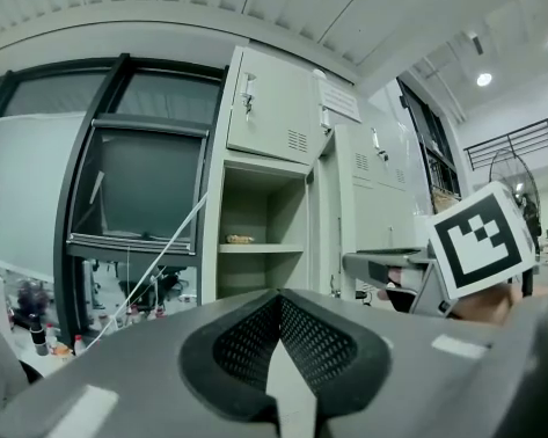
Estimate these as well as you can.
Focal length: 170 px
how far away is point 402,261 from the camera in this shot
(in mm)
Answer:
roughly 135 mm
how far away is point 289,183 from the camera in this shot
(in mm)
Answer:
roughly 634 mm
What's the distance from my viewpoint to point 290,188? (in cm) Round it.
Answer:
roughly 63 cm
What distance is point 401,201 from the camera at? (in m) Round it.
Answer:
roughly 0.68 m
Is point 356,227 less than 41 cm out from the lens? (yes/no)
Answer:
no
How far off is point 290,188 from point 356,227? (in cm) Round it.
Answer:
roughly 27 cm
